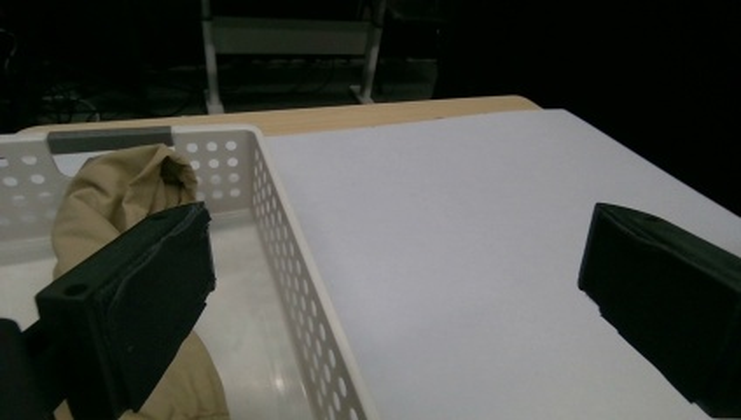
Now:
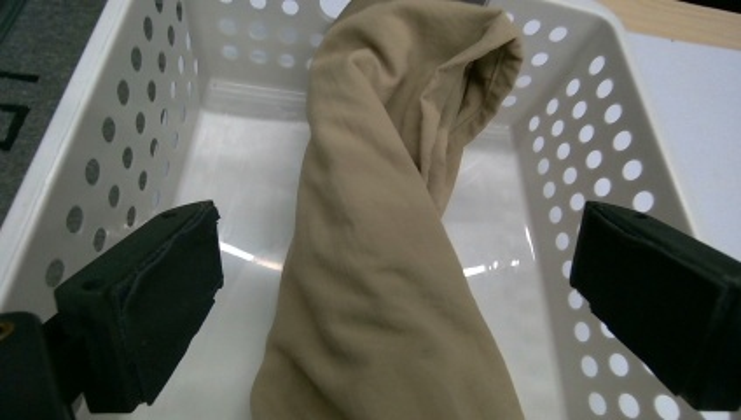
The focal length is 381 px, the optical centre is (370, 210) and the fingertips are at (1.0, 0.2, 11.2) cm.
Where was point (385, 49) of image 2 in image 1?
[99, 184]
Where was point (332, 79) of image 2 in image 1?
[63, 210]
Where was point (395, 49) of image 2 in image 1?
[106, 182]
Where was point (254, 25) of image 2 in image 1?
[15, 197]
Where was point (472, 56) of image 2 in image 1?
[146, 172]
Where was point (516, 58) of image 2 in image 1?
[185, 165]
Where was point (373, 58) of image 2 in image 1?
[93, 191]
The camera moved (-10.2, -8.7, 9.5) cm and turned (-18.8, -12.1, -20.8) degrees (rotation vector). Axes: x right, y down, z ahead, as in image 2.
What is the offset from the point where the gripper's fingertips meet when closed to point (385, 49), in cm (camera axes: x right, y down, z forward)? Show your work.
Match in image 1: (99, 184)
Lens distortion: small
Without the rotation = (99, 184) rotated by (18.8, 12.1, 20.8) degrees = (230, -20)
Disparity in x = 230 − 385 = -155 px
Pixels from centre = 230 − 370 = -140 px
Depth = (focal length × move right − pixels from centre × move ahead) ÷ disparity = (381 × (-10.2) − (-140) × 9.5) ÷ (-155) = (-3886.2 − (-1330)) ÷ (-155) = -2556.2 ÷ (-155) = 16.5 cm
Right of the camera = (x − centre x) × depth ÷ focal length = (385 − 370) × 16.5 ÷ 381 = 0.6 cm
Down from the camera = (y − centre y) × depth ÷ focal length = (49 − 210) × 16.5 ÷ 381 = -7.0 cm
From the fingertips = (right, down, depth) − fingertips = (0.6, -7.0, 16.5) − (1.0, 0.2, 11.2) = (-0.4, -7.2, 5.3) cm
Between the fingers? no
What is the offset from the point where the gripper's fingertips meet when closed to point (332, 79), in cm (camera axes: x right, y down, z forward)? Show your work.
Match in image 1: (63, 210)
Lens distortion: small
Without the rotation = (63, 210) rotated by (18.8, 12.1, 20.8) degrees = (195, -3)
Disparity in x = 195 − 332 = -137 px
Pixels from centre = 195 − 370 = -175 px
Depth = (focal length × move right − pixels from centre × move ahead) ÷ disparity = (381 × (-10.2) − (-175) × 9.5) ÷ (-137) = (-3886.2 − (-1662.5)) ÷ (-137) = -2223.7 ÷ (-137) = 16.2 cm
Right of the camera = (x − centre x) × depth ÷ focal length = (332 − 370) × 16.2 ÷ 381 = -1.6 cm
Down from the camera = (y − centre y) × depth ÷ focal length = (79 − 210) × 16.2 ÷ 381 = -5.6 cm
From the fingertips = (right, down, depth) − fingertips = (-1.6, -5.6, 16.2) − (1.0, 0.2, 11.2) = (-2.6, -5.8, 5.0) cm
Between the fingers? no
